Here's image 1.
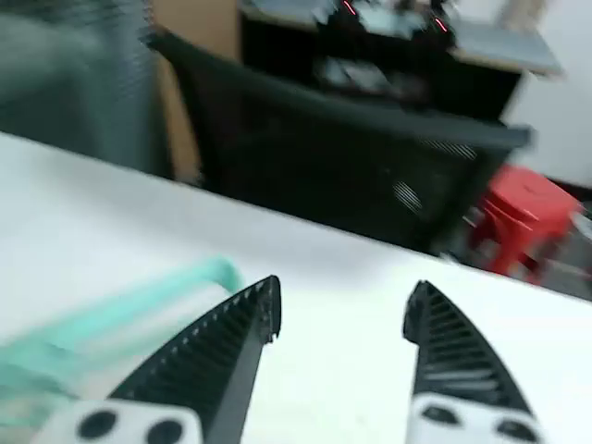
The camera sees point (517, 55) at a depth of 138.2 cm.
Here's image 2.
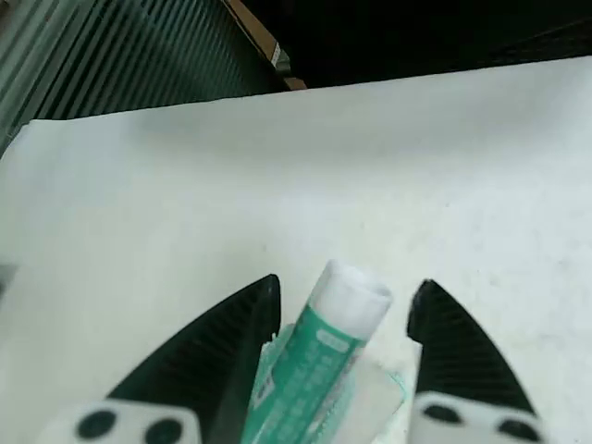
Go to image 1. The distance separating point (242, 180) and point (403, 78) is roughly 71.8 cm.
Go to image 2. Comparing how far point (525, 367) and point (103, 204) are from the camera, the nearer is point (525, 367).
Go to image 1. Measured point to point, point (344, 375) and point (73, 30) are 88.6 cm apart.
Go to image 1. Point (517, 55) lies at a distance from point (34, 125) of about 140.5 cm.
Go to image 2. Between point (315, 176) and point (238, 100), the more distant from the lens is point (238, 100).
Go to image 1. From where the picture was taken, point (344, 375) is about 39.2 cm away.
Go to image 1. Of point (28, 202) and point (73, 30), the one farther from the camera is point (73, 30).
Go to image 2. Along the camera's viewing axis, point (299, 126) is 45.2 cm out.
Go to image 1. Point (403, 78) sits 116.4 cm from the camera.
